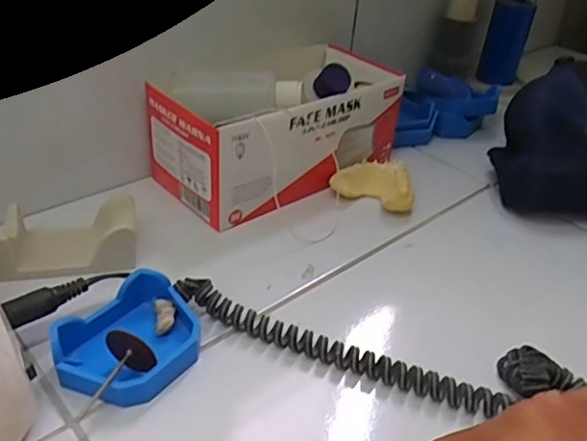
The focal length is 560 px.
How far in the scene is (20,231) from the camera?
37.8 cm

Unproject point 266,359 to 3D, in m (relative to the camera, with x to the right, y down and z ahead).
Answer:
(-0.016, 0.081, 0.325)

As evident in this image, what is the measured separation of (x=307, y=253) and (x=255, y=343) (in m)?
0.094

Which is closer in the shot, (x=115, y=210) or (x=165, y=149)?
(x=115, y=210)

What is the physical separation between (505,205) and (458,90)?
15.4 cm

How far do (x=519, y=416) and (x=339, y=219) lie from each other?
25.4 centimetres

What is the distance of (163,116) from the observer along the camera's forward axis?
42.2 centimetres

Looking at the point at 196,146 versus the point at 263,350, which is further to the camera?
the point at 196,146

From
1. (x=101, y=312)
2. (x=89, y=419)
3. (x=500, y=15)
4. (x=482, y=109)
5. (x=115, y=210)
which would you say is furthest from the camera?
(x=500, y=15)

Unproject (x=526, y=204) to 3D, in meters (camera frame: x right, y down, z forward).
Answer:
(0.200, -0.014, 0.477)

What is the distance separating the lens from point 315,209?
45.4cm

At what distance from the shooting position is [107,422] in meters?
0.286

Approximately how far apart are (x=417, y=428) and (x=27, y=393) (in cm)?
19.8

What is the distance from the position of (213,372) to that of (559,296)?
1.093 feet

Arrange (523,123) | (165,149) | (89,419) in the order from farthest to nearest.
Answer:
(523,123)
(165,149)
(89,419)

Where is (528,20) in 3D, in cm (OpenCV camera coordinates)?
(29.1, -24.7, 68.9)

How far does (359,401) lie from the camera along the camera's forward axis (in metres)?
0.313

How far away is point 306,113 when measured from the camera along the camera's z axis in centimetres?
42.4

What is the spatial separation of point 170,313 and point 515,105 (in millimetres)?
377

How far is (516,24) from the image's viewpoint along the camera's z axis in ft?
2.285

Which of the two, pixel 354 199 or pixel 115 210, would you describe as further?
pixel 354 199

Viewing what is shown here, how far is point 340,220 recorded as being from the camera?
0.449m

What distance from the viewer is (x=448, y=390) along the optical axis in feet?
1.002
